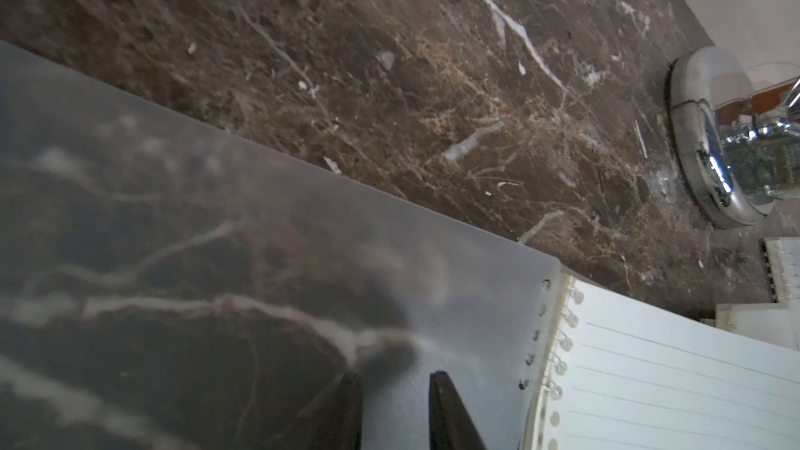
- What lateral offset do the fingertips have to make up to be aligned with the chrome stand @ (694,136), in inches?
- 8.8 inches right
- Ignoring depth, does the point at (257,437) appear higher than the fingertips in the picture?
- no
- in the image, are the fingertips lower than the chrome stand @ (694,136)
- yes
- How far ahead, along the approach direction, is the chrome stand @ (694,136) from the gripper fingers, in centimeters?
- 16.4 centimeters
